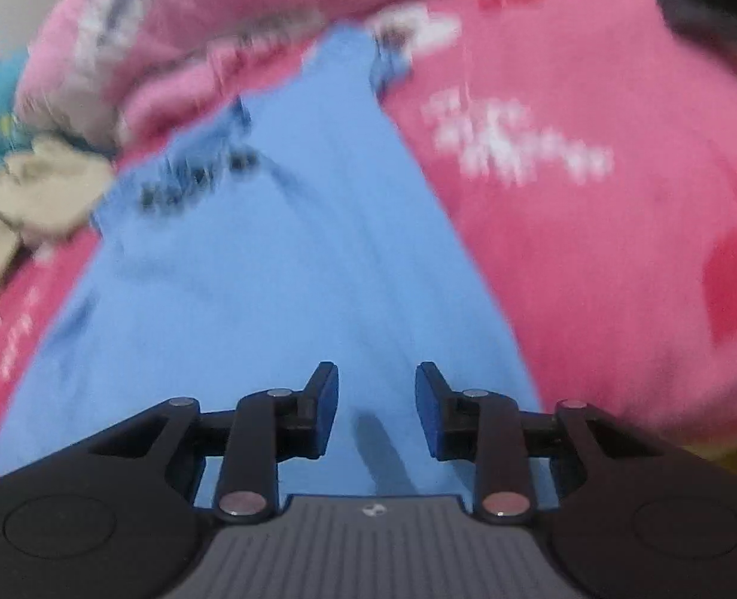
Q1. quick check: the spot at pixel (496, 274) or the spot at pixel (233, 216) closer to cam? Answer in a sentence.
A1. Between the spot at pixel (496, 274) and the spot at pixel (233, 216), the one that comes first in depth is the spot at pixel (496, 274).

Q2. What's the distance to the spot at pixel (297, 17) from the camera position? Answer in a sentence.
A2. The z-distance from the camera to the spot at pixel (297, 17) is 598 mm.

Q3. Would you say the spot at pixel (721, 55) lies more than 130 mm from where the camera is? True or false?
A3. True

